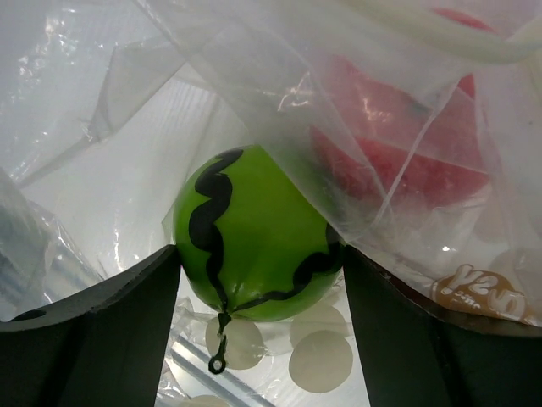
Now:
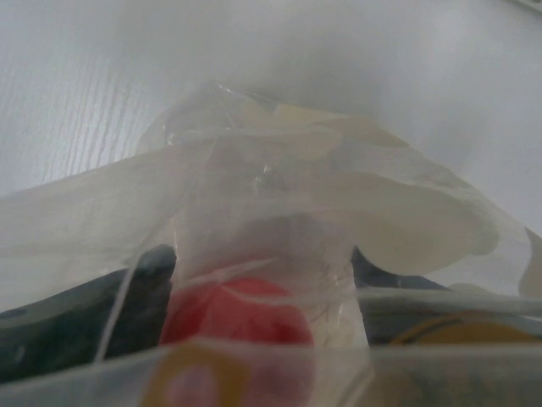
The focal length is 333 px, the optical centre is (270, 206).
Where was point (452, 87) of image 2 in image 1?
out of view
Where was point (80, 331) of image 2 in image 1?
on the gripper
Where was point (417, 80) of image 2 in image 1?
out of view
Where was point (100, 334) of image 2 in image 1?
on the gripper
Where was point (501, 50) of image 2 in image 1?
out of view
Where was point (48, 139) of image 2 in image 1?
out of view
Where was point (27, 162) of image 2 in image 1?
out of view
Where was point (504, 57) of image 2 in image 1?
out of view
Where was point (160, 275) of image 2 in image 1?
on the gripper
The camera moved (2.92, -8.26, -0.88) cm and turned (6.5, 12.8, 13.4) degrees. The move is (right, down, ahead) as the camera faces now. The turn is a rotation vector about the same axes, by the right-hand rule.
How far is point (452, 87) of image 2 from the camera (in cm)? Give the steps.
Same point in image 1: out of view, so can't triangulate
Depth: about 17.1 cm
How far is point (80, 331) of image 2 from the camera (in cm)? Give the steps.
Same point in image 1: it moves with the camera, so can't triangulate
Depth: about 7.3 cm
